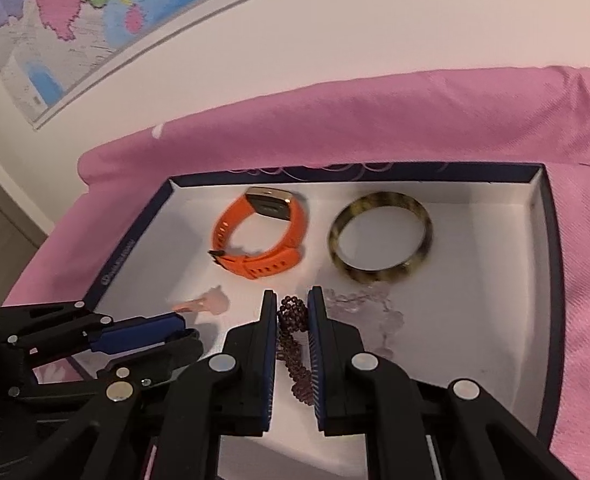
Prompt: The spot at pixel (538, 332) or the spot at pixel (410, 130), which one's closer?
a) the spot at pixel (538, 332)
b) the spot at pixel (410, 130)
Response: a)

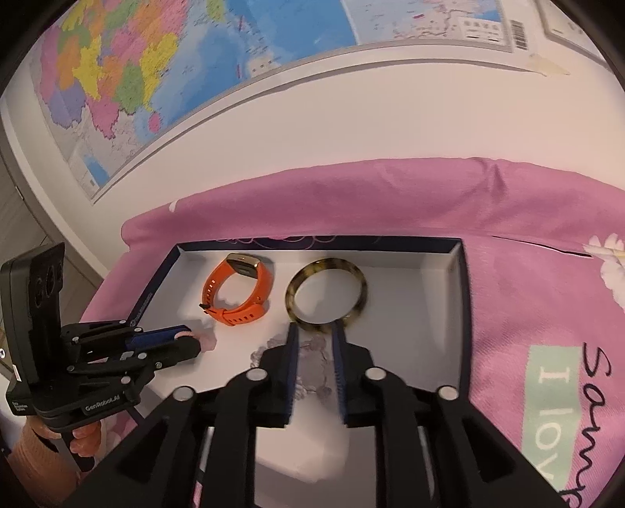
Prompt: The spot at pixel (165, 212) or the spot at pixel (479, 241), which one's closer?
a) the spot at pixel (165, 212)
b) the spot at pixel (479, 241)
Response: b)

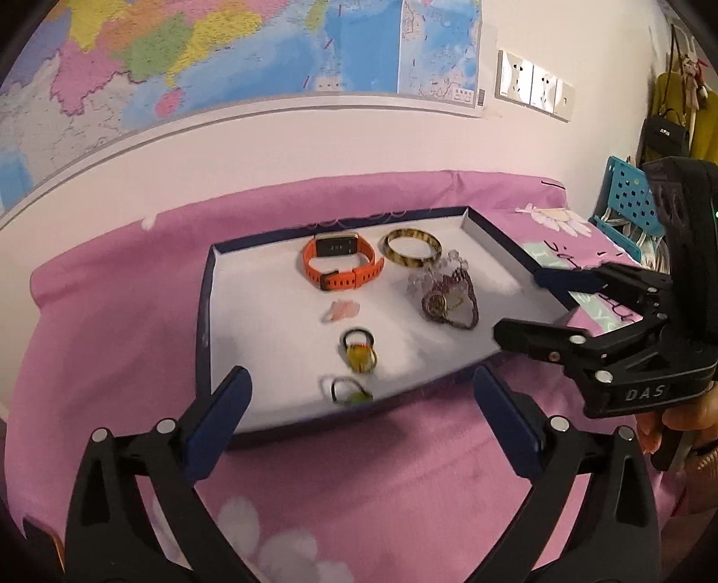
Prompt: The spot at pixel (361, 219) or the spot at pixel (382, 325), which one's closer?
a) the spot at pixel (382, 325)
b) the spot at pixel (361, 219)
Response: a)

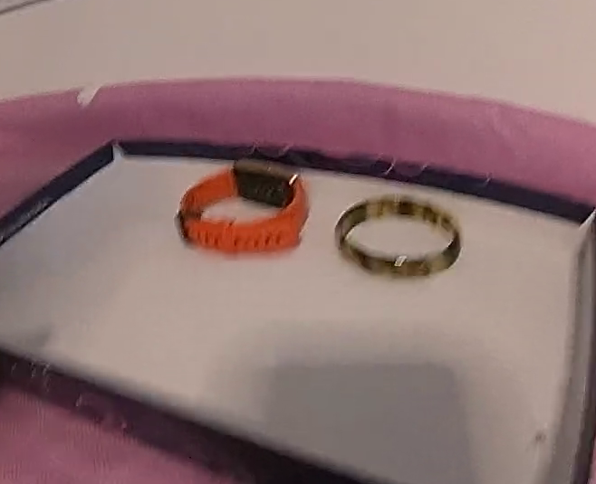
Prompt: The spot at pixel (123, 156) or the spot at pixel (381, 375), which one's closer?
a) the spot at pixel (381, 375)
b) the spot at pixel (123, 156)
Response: a)

